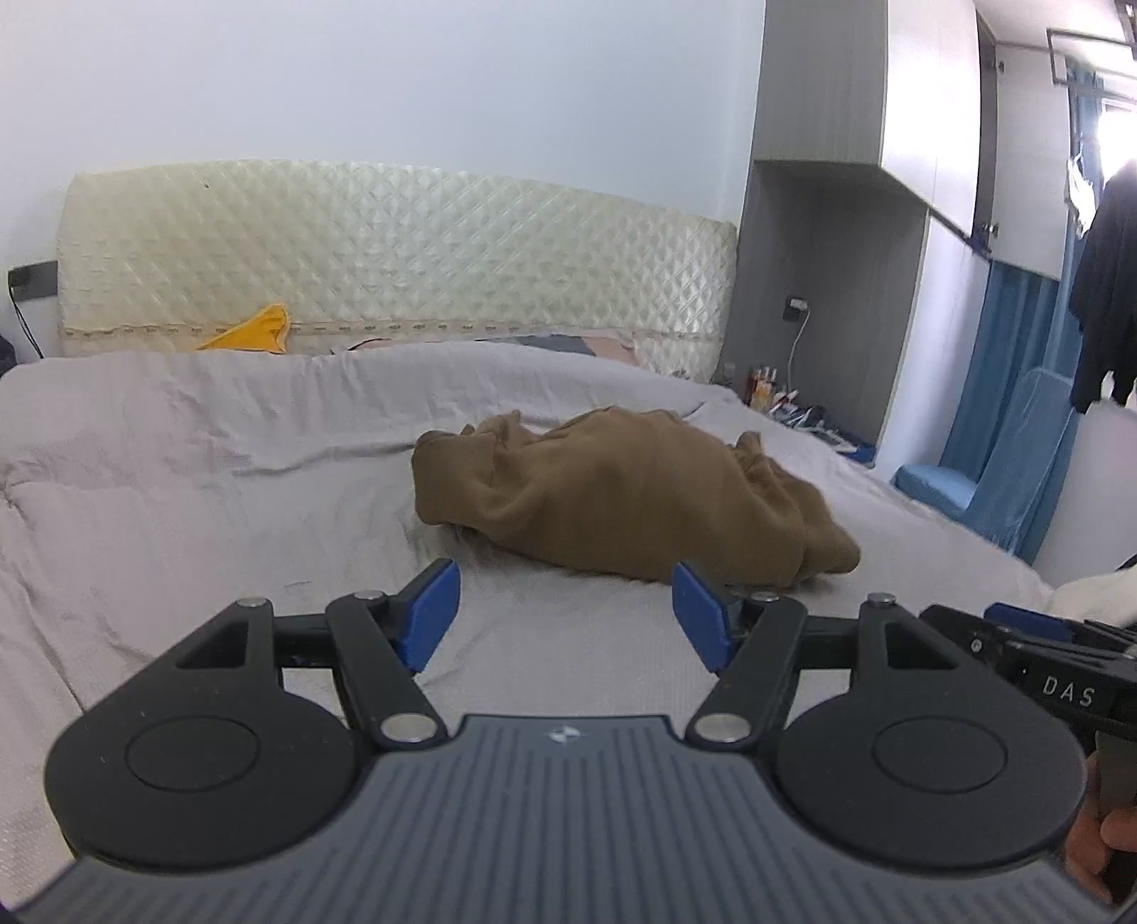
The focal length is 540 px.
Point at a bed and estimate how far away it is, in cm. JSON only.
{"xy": [178, 498], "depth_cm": 59.5}
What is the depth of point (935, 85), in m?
1.102
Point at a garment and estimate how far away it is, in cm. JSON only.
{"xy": [626, 498], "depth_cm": 56.8}
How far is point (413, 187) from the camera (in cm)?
109.0
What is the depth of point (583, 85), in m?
1.244
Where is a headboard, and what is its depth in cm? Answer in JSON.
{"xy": [399, 256], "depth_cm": 112.2}
